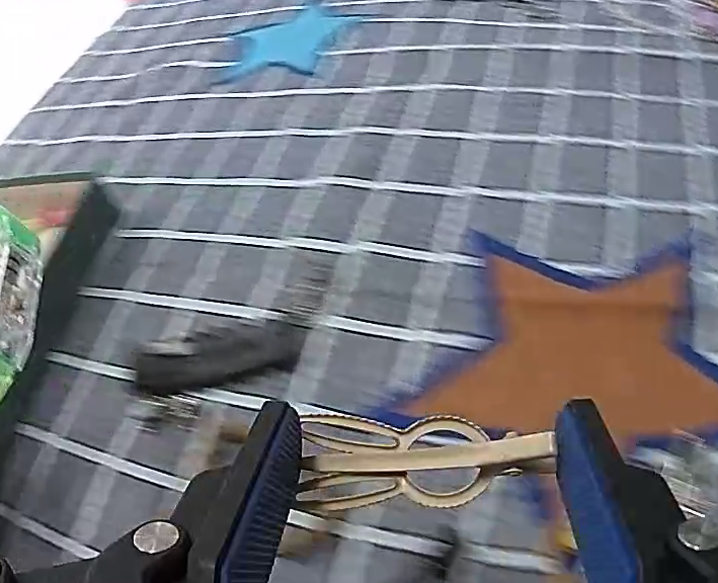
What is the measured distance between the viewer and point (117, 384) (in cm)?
27.9

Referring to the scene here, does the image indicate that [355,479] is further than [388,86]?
No

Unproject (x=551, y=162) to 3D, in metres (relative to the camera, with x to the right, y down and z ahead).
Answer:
(0.097, -0.065, 0.299)

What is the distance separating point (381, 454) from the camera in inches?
4.87

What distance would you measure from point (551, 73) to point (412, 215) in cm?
13.7

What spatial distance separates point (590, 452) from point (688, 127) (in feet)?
0.881

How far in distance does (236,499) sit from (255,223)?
0.250 meters

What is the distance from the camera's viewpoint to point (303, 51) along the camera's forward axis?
428mm

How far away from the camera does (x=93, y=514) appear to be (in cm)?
23.9

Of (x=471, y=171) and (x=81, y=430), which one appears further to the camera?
(x=471, y=171)

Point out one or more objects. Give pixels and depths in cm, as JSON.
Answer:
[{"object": "gold hair clip", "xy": [412, 456], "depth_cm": 12.1}, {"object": "brown star", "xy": [574, 340], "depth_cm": 23.5}]

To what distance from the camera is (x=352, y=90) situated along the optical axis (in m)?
0.378

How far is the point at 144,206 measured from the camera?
14.10 inches

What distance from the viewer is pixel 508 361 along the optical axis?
23.8cm

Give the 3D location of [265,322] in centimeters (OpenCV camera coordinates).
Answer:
(-4.2, 1.4, 27.6)

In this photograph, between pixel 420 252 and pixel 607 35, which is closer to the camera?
pixel 420 252

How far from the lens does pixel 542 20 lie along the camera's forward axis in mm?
384

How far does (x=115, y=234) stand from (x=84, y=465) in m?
0.147
